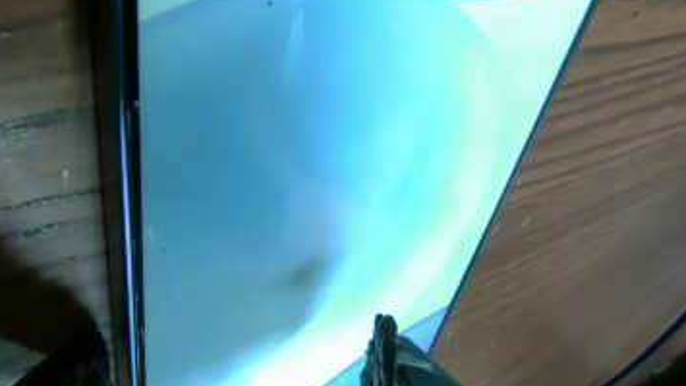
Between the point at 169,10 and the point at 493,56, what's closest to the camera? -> The point at 169,10
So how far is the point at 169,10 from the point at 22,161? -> ~2.6 centimetres
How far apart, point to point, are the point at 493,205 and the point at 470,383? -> ~12.7 centimetres
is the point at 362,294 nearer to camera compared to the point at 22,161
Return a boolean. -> False
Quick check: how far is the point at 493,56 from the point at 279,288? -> ~4.8 centimetres
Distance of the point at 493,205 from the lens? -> ~13.0 centimetres
